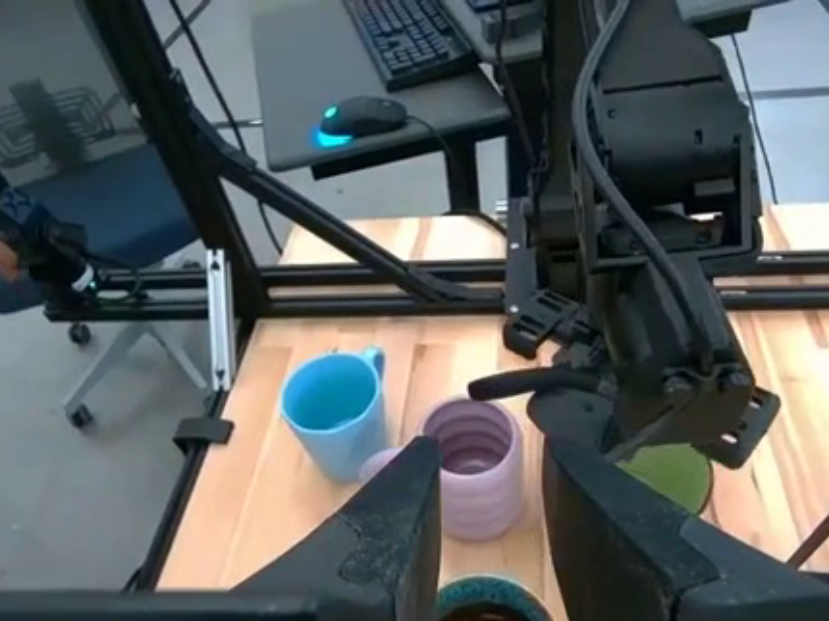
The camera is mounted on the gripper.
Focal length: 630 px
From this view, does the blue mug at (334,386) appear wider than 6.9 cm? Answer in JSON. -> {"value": true}
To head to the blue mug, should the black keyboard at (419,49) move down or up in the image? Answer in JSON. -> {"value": "down"}
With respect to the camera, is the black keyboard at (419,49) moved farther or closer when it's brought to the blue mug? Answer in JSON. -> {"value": "closer"}
